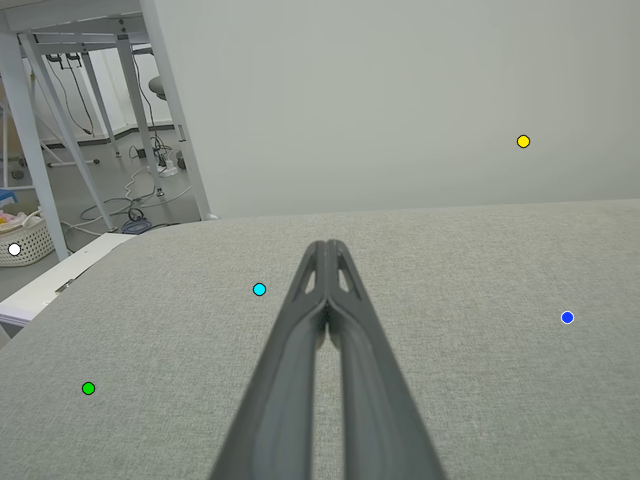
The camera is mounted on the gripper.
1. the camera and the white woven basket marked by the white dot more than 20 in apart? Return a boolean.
True
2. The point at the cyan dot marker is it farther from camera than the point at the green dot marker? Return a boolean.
True
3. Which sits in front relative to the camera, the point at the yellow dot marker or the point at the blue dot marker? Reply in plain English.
The point at the blue dot marker sits closer.
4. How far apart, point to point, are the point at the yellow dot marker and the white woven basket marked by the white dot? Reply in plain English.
Around 61 in.
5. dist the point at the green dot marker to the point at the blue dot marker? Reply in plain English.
About 15 in.
